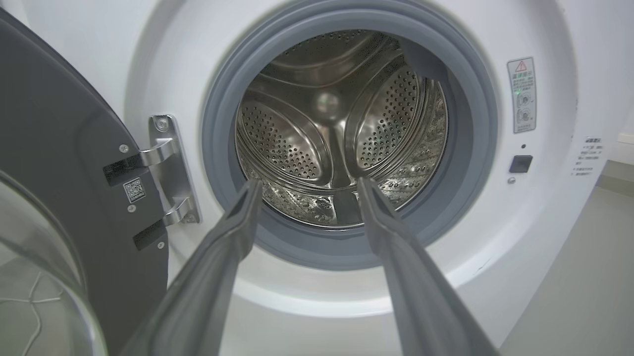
**Question:** What's the depth to point (269, 32)? A rough figure will do.
**Answer:** 0.23 m.

**Question:** Depth estimate for point (456, 172), please. A rough figure will do.
**Answer:** 0.31 m.

**Question:** For this image, is point (553, 130) less than 0.1 m away from the camera? Answer yes or no.
**Answer:** No.

**Question:** For the log: distance between point (511, 22) and point (456, 172)? A rough figure will do.
**Answer:** 0.17 m.

